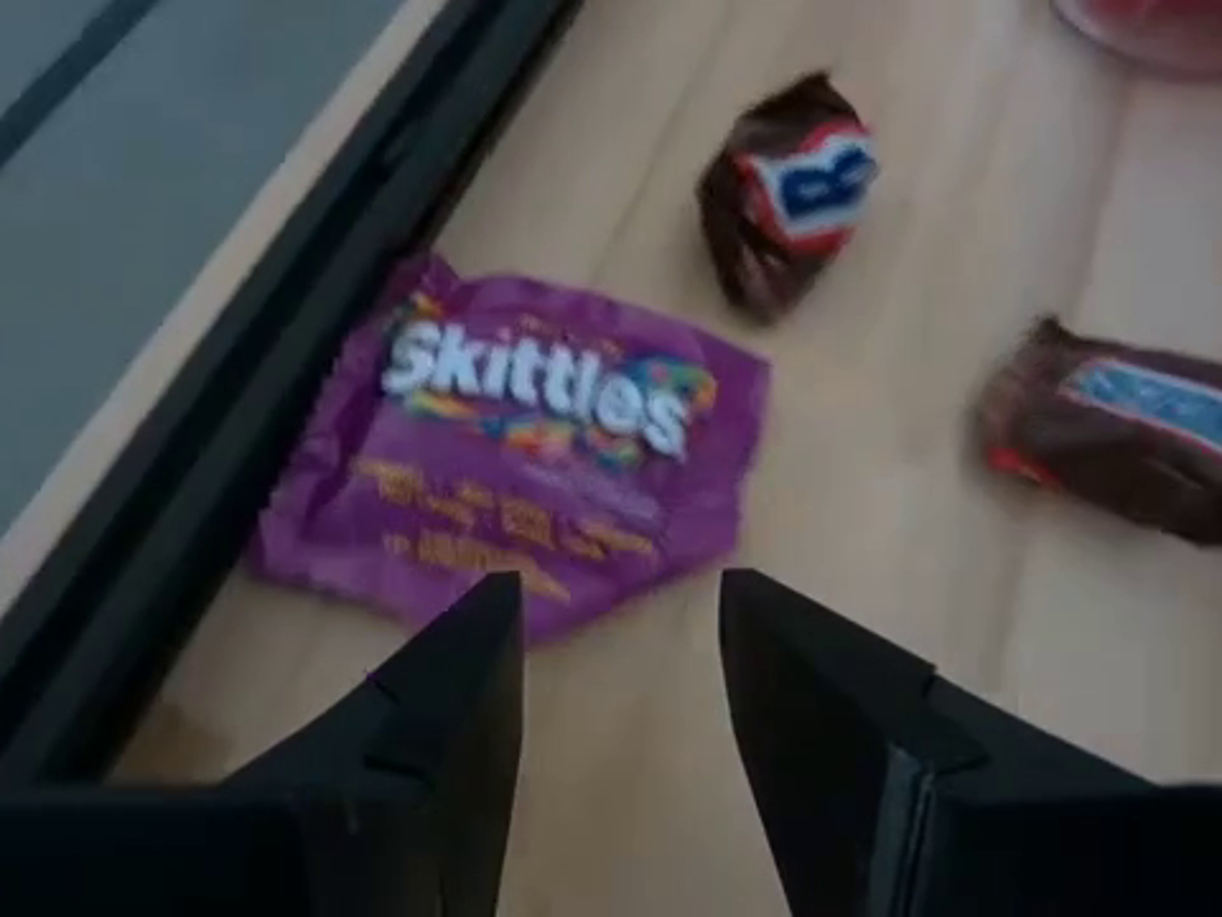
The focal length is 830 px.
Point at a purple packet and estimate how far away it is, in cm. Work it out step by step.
Pixel: (533, 431)
Edge pixels: (320, 397), (736, 536)
Size in the image = sqrt((736 - 320)^2 + (536 - 397)^2) = 439 px
Physical size ≈ 8.0 cm
Depth = focal length * physical size / size in the image = 830 * 8.0 / 439 = 15.1 cm
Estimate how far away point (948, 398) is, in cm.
16.3
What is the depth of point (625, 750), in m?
0.136
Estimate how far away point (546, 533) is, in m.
0.143
